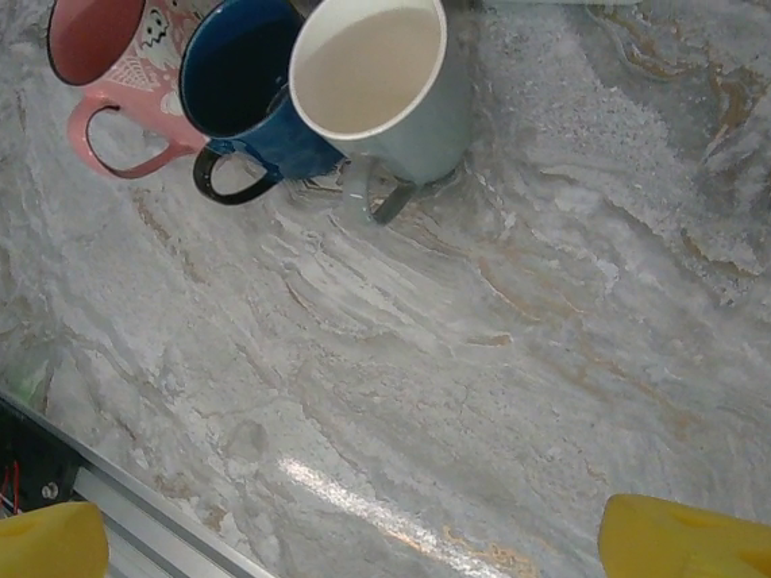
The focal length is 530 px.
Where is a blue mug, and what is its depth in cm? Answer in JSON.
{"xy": [235, 100], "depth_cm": 35.8}
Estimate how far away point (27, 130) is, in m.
0.527
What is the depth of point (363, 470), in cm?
33.3
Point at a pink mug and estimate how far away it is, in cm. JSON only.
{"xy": [137, 60], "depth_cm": 30.3}
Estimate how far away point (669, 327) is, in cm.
26.8
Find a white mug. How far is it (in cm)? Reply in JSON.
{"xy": [380, 84], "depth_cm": 28.2}
